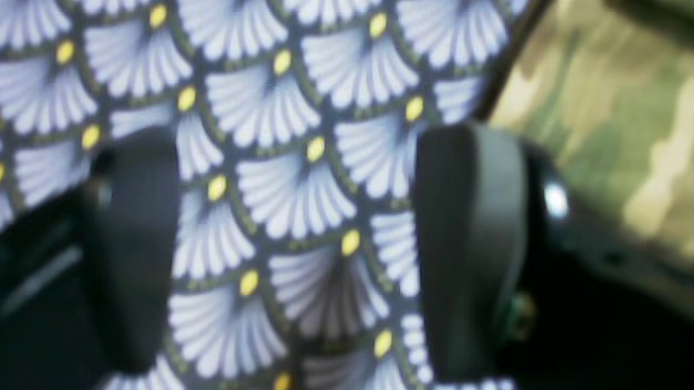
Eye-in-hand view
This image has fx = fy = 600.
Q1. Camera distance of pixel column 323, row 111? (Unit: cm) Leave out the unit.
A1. 16.6

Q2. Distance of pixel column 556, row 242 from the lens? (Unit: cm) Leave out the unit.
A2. 8.2

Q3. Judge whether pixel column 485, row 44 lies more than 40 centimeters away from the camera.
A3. No

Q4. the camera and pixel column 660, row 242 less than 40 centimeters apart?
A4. Yes

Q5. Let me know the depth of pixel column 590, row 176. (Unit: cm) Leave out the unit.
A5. 15.4

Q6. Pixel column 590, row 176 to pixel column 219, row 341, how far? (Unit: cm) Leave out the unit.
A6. 10.2

